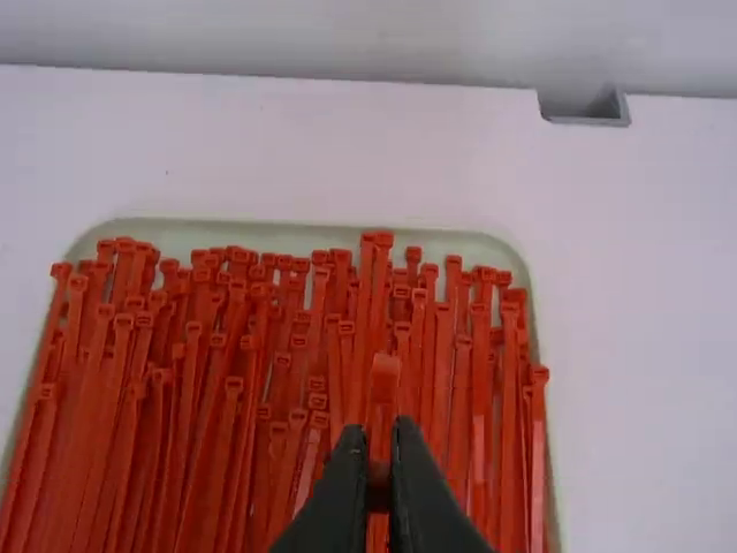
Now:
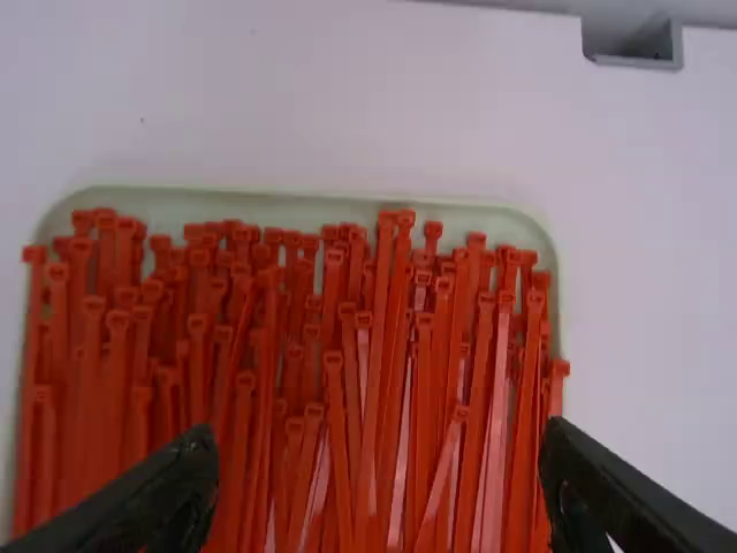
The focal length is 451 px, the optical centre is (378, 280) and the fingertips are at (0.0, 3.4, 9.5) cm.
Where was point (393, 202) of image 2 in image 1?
[375, 229]
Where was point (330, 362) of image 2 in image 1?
[314, 368]
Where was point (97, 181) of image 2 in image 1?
[122, 215]
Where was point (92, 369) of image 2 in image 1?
[95, 369]
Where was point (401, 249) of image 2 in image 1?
[381, 267]
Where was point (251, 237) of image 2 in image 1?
[249, 259]
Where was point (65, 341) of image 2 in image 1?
[75, 346]
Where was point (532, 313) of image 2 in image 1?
[508, 323]
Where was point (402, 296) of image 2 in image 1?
[382, 308]
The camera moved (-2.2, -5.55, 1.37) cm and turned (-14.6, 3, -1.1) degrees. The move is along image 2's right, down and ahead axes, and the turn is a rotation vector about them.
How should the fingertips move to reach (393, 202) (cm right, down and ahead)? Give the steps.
In image 1: (375, 229)
Lens distortion: small
Corrected for the turn = (375, 229) rotated by (14.6, -3, 1.1) degrees = (352, 106)
Parallax in y = 106 - 202 = -96 px
Pixels from centre = 106 - 280 = -174 px
Depth = (focal length * move down - pixels from centre * move ahead) / parallax = (451 * (-5.55) - (-174) * 1.37) / (-96) = (-2503.05 - (-238.38)) / (-96) = -2264.67 / (-96) = 23.6 cm
Right of the camera = (x - centre x) * depth / focal length = (393 - 378) * 23.6 / 451 = 0.8 cm
Down from the camera = (y - centre y) * depth / focal length = (202 - 280) * 23.6 / 451 = -4.1 cm
Offset = (right, down, depth) - fingertips = (0.8, -4.1, 23.6) - (0.0, 3.4, 9.5) = (0.8, -7.5, 14.1) cm
Would the fingertips close on that exact spot? no
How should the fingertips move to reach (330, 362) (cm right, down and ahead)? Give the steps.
In image 1: (314, 368)
Lens distortion: small
Corrected for the turn = (314, 368) rotated by (14.6, -3, 1.1) degrees = (290, 251)
Parallax in y = 251 - 362 = -111 px
Pixels from centre = 251 - 280 = -29 px
Depth = (focal length * move down - pixels from centre * move ahead) / parallax = (451 * (-5.55) - (-29) * 1.37) / (-111) = (-2503.05 - (-39.73)) / (-111) = -2463.32 / (-111) = 22.2 cm
Right of the camera = (x - centre x) * depth / focal length = (330 - 378) * 22.2 / 451 = -2.4 cm
Down from the camera = (y - centre y) * depth / focal length = (362 - 280) * 22.2 / 451 = 4.0 cm
Offset = (right, down, depth) - fingertips = (-2.4, 4.0, 22.2) - (0.0, 3.4, 9.5) = (-2.4, 0.6, 12.7) cm
Would the fingertips close on that exact spot? no
